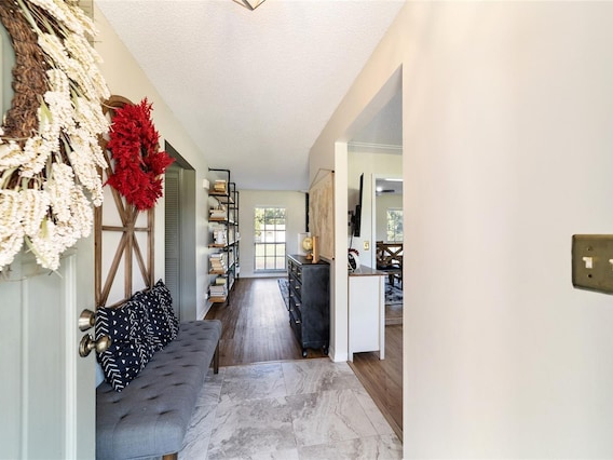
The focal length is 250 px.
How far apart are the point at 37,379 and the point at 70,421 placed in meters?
0.22

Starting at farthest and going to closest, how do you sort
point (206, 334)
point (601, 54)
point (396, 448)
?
point (206, 334)
point (396, 448)
point (601, 54)

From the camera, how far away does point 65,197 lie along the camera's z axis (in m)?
0.59

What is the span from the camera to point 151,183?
1842 mm

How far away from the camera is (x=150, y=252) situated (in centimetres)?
213

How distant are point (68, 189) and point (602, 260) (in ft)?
3.96

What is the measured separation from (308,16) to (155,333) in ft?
7.35

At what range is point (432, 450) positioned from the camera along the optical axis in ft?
3.54

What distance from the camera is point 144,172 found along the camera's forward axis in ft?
5.79

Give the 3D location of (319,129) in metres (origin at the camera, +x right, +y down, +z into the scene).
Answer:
(0.16, -1.17, 2.86)

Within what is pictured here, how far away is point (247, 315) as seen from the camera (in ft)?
13.2

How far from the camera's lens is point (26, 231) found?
51cm

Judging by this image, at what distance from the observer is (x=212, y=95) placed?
2.17 metres

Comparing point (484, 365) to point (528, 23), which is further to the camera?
point (484, 365)

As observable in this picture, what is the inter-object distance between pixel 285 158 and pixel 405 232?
10.1 feet

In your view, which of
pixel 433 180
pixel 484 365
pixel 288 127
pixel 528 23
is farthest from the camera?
pixel 288 127

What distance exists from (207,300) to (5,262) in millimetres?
4035

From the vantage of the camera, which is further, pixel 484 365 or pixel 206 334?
pixel 206 334

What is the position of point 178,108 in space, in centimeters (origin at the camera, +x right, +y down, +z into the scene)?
(-123, -118, 242)

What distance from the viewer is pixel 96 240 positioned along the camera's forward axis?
4.57 feet

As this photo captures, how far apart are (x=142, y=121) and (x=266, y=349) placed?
247 centimetres

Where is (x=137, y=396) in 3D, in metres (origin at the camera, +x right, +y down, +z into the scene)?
(-0.86, 0.85, 1.29)

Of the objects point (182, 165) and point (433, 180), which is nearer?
point (433, 180)
